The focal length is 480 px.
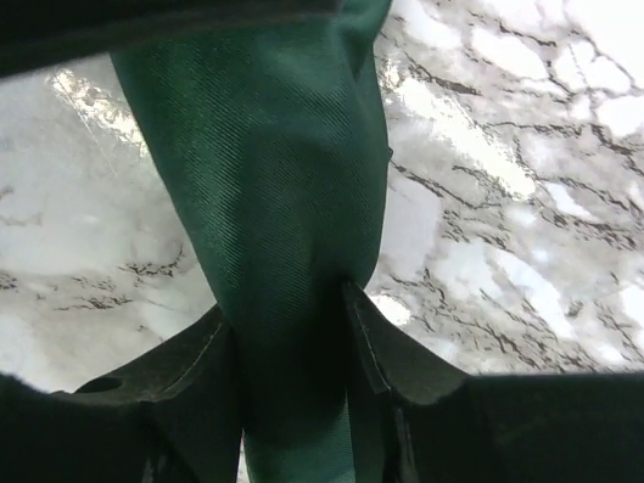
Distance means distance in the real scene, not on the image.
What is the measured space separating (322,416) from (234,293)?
0.159ft

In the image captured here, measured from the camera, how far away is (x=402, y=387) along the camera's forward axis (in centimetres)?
7.1

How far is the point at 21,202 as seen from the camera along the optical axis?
0.456 feet

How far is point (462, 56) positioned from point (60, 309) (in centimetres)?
14.5

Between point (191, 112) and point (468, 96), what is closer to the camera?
point (191, 112)

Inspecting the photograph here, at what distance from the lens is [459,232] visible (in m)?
0.15

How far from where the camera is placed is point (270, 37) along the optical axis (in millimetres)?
103

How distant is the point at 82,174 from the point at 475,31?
11.7 cm

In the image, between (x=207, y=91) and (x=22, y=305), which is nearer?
(x=207, y=91)

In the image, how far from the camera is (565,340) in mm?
166

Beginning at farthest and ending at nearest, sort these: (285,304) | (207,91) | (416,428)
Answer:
(285,304) > (207,91) > (416,428)

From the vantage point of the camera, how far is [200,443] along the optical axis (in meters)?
0.08

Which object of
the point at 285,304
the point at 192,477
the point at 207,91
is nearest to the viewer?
the point at 192,477

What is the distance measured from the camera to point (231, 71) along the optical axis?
10.2cm

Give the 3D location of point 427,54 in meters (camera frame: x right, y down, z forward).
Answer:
(0.029, -0.051, 0.128)

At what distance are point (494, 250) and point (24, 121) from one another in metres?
0.14

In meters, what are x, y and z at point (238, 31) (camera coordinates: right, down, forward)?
(-0.018, -0.044, 0.099)

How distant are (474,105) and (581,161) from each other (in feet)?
0.12

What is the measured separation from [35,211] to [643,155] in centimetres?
18.2

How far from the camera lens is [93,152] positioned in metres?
0.13

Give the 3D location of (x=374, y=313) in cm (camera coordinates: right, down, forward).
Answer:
(1.2, 1.7, 11.5)

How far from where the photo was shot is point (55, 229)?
0.14 metres

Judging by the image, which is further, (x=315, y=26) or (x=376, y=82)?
(x=376, y=82)
